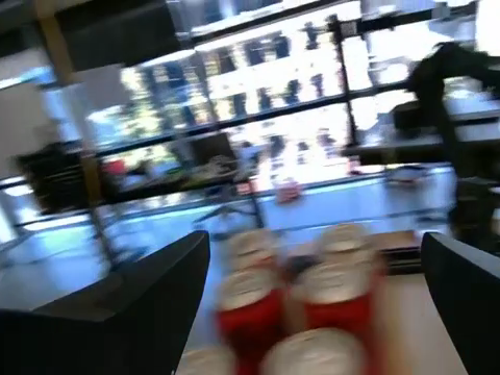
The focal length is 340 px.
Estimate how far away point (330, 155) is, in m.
3.197
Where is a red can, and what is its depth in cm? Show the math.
Position in the image: (251, 310)
Edges: (218, 325), (283, 318)
Size in pixels = √((283 - 218)² + (325 - 318)²) = 65 px
Actual size ≈ 5.4 cm
Depth = focal length × actual size / size in pixels = 340 × 5.4 / 65 = 28.2 cm
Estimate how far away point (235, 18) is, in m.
2.904
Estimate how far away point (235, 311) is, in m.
0.272
